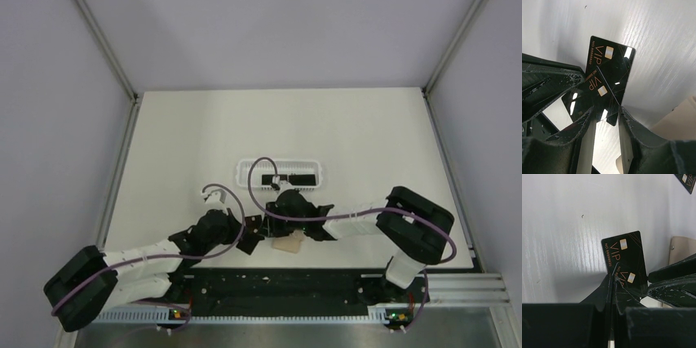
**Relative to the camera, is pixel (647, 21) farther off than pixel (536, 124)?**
No.

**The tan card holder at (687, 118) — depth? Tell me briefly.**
Approximately 106 millimeters.

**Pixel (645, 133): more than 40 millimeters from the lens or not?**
Yes.

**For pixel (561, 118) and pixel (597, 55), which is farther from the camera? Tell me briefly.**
Pixel (561, 118) sits farther back.

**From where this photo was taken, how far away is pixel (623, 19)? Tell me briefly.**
Close to 128 millimeters.

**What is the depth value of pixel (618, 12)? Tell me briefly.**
130 millimeters.

